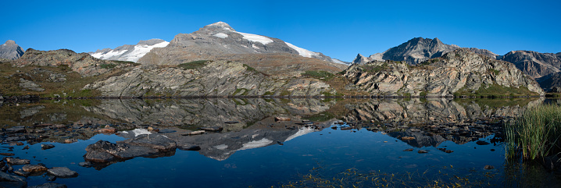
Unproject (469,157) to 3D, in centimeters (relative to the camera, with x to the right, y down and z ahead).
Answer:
(1263, 429, 1808)

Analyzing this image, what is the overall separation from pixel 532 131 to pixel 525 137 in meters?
0.61

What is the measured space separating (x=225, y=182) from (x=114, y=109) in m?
59.5

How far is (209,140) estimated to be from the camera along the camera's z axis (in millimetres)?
24266

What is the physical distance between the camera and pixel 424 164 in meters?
16.3

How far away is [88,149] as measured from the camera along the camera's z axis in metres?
18.7

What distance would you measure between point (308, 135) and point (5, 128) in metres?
34.2

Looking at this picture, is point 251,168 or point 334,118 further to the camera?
point 334,118

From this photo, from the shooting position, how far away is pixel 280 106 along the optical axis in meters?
73.4

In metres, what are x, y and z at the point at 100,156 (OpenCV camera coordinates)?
(-11.63, 4.04, 17.45)

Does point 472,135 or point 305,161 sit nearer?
point 305,161

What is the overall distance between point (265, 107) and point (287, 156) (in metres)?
50.6

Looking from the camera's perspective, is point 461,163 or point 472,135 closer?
point 461,163

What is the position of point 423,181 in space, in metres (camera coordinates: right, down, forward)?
(7.15, 4.39, 13.54)

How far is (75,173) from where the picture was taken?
14734 millimetres

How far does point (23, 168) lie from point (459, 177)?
23382mm

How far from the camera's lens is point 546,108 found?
23.1 meters

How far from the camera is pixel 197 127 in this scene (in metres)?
32.4

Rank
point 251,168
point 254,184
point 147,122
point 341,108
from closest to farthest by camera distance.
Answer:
1. point 254,184
2. point 251,168
3. point 147,122
4. point 341,108

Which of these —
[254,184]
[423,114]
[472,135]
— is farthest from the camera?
[423,114]

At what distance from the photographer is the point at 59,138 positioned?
24922mm

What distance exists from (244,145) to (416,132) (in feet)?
58.9

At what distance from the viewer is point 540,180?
44.0 ft
